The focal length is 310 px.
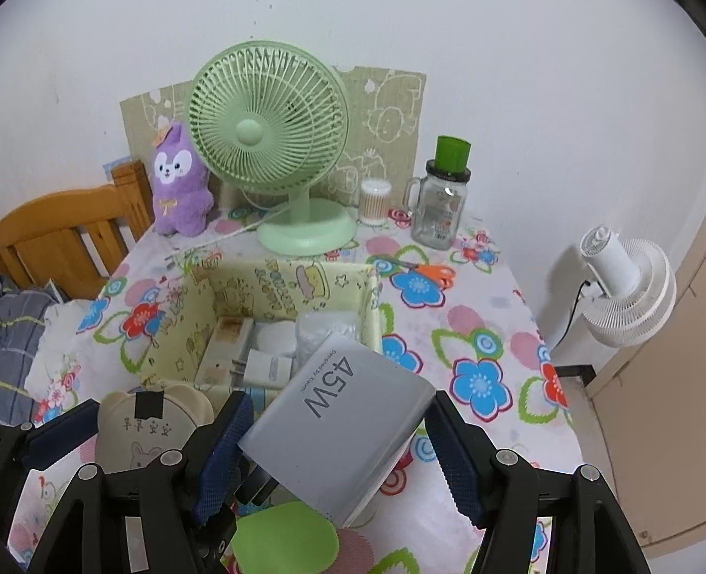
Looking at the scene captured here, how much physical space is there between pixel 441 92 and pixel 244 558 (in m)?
0.691

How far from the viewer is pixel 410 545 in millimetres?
192

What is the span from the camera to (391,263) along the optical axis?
0.475 metres

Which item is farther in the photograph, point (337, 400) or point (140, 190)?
point (140, 190)

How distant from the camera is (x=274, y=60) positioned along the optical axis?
0.256 meters

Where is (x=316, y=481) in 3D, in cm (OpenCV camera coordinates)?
(-1.1, 5.7, 7.7)

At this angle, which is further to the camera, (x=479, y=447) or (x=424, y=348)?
(x=424, y=348)

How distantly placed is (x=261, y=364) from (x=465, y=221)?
0.494 meters

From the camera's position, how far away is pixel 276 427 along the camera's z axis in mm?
89

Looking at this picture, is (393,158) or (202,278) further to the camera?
(393,158)

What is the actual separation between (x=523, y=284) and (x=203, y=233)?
0.797m

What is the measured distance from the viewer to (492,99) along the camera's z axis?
455mm

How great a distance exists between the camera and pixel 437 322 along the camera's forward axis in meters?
0.387

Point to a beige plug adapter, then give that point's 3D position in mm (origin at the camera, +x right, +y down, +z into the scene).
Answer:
(222,347), at (-141, 64, 307)

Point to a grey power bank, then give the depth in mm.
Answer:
(342, 420), 89 mm

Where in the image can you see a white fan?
(626, 285)

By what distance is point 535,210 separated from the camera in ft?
1.998

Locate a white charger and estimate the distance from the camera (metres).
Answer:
(267, 367), 0.286 metres

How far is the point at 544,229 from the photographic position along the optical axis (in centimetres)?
64.1

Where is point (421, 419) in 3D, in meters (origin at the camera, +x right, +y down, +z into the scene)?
(0.023, 0.043, 0.093)

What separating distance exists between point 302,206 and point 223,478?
46.1cm
